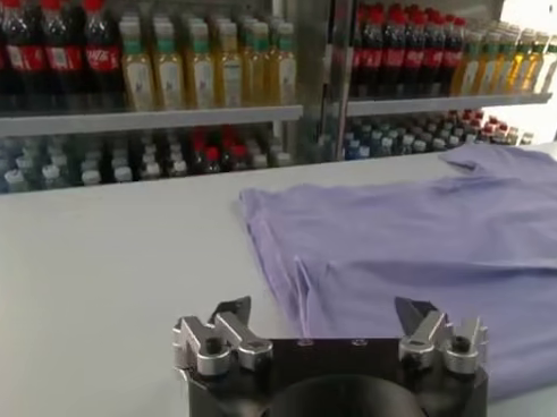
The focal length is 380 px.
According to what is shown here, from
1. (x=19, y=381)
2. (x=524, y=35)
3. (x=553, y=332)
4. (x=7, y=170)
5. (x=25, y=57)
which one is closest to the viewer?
(x=19, y=381)

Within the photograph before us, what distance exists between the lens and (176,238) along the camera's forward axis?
35.2cm

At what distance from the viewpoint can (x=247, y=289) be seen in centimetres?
29.9

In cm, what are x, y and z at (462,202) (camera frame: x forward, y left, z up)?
(43.1, -21.9, 0.7)

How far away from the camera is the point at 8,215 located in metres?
0.374

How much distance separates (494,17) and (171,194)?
5.446 ft

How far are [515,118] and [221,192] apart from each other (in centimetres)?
158.3

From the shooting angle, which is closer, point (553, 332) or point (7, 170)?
point (553, 332)

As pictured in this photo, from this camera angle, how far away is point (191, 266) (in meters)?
0.320

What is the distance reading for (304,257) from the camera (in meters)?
0.329

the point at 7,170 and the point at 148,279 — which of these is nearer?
the point at 148,279

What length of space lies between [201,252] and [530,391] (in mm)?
267

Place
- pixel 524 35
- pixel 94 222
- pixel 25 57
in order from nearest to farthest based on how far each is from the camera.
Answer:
pixel 94 222, pixel 25 57, pixel 524 35

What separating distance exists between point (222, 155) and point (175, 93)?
213 mm

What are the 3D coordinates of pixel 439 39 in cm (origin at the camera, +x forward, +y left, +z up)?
(107.4, -47.4, 49.8)

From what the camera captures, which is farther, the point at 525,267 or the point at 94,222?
the point at 94,222

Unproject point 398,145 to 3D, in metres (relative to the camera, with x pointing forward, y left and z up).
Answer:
(1.229, -0.402, 0.209)

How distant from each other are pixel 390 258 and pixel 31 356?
0.275m

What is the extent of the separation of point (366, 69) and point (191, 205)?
829 millimetres

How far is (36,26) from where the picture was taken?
78.7 cm

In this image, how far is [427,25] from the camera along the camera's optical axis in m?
1.071

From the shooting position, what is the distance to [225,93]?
3.128 ft

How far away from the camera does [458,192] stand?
0.453 meters
